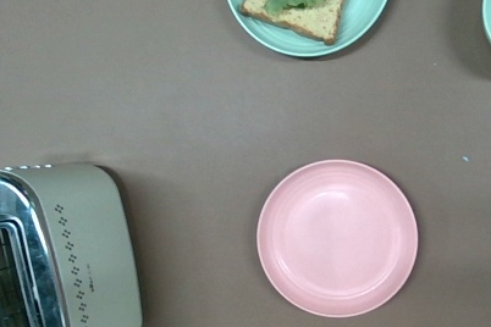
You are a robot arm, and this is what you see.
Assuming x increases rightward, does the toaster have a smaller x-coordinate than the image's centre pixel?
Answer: yes
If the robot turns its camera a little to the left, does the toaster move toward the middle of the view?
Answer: yes
